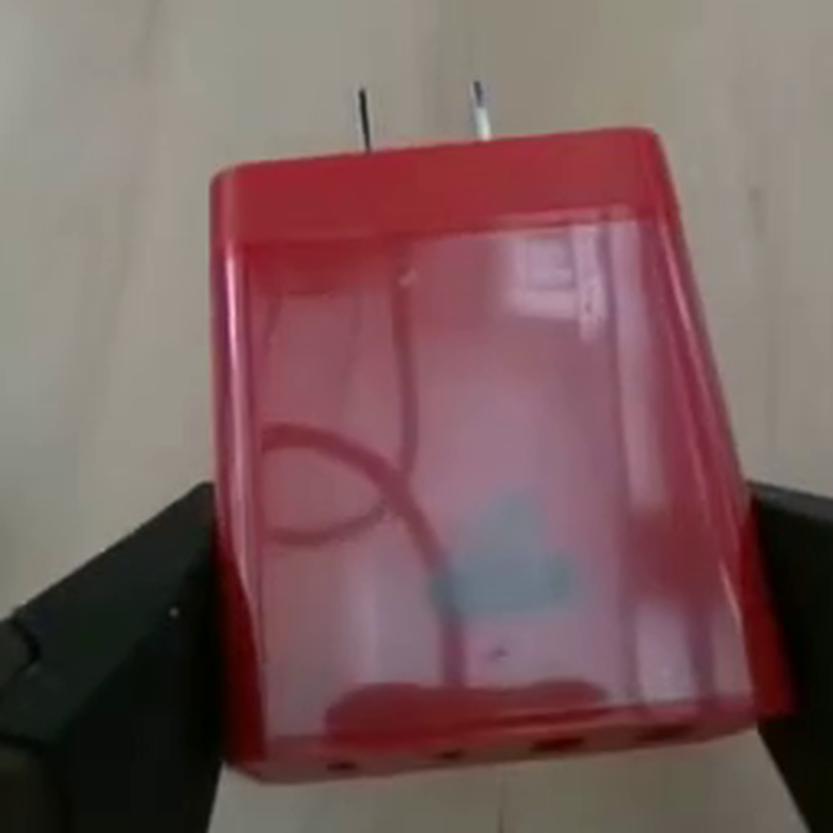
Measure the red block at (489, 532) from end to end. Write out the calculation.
Physical size: about 5.4 cm
Edge pixels: (451, 148), (512, 755)
Size in the image = sqrt((512 - 451)^2 + (755 - 148)^2) = 610 px
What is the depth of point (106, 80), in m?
0.187
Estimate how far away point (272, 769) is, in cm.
8.2
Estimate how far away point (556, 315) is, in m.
0.093
